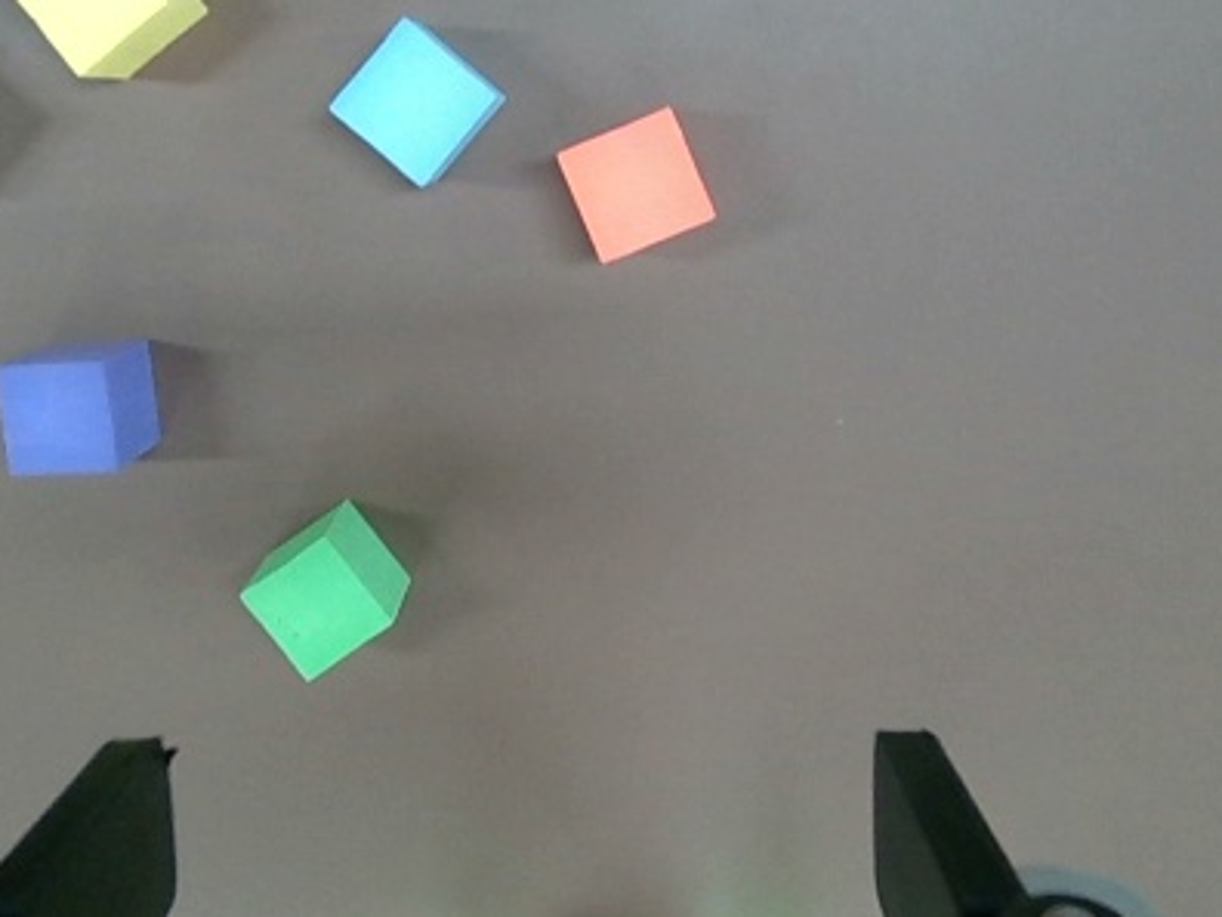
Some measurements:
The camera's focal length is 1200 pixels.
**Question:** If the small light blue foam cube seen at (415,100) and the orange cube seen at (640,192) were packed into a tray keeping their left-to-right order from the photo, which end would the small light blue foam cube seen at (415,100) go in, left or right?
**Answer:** left

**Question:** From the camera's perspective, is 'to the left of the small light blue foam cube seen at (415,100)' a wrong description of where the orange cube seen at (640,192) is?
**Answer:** yes

